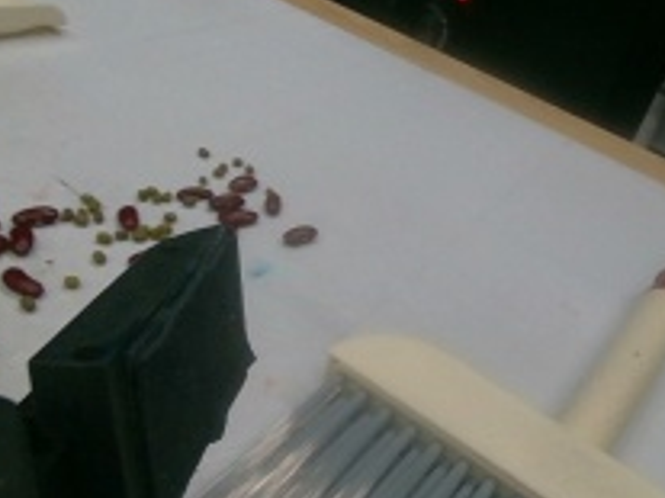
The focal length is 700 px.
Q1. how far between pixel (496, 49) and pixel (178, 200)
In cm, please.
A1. 172.8 centimetres

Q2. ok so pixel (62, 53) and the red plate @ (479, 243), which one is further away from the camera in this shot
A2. I can't answer that: there isn't a red plate in the photo.

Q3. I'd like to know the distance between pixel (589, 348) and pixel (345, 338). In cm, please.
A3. 10.8 centimetres

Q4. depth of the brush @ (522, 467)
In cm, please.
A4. 21.3 centimetres

